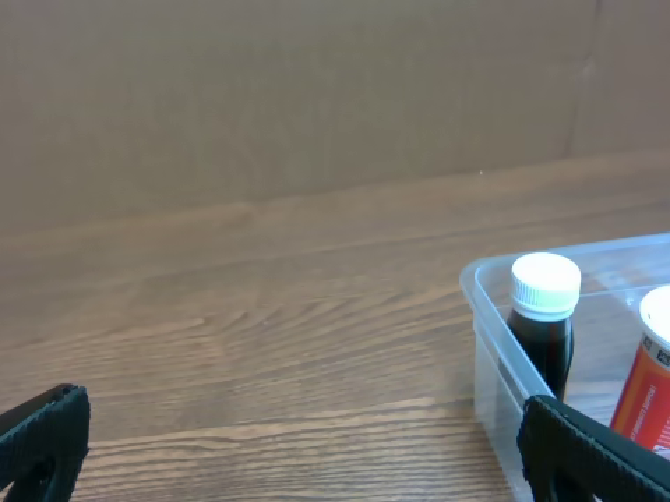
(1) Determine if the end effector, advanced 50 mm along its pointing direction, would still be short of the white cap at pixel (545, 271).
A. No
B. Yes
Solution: B
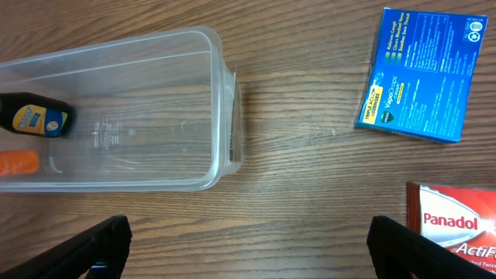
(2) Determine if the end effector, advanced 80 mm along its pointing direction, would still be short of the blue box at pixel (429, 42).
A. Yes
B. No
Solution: A
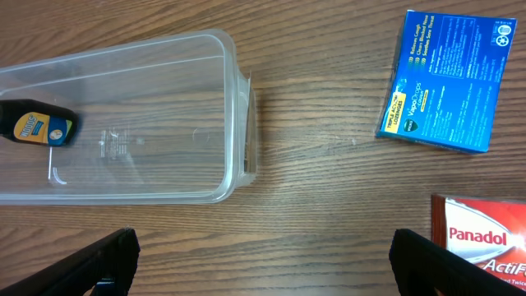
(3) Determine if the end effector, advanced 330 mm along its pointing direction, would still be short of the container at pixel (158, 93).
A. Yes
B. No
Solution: B
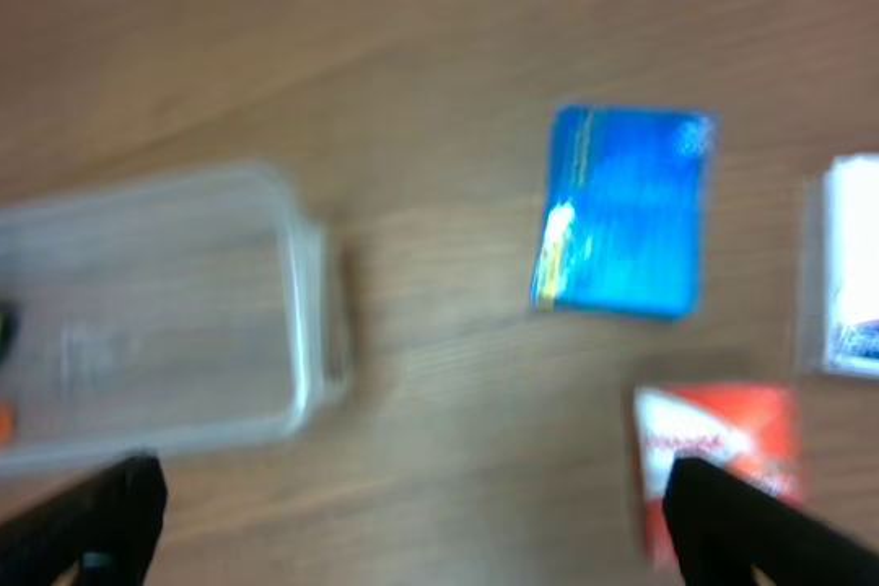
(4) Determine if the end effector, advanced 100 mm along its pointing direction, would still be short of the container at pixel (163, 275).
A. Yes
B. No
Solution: A
